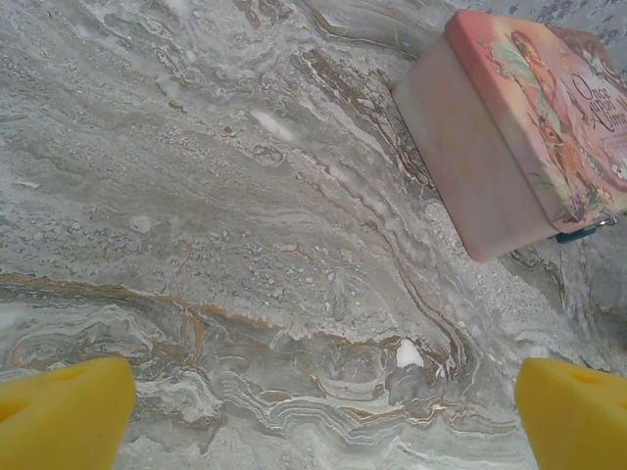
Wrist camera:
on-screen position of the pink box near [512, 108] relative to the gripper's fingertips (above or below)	Above
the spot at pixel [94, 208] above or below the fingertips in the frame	Above
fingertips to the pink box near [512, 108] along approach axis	20 centimeters
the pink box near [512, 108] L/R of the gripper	Right
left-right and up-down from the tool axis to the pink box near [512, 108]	Right 13 centimeters and up 4 centimeters
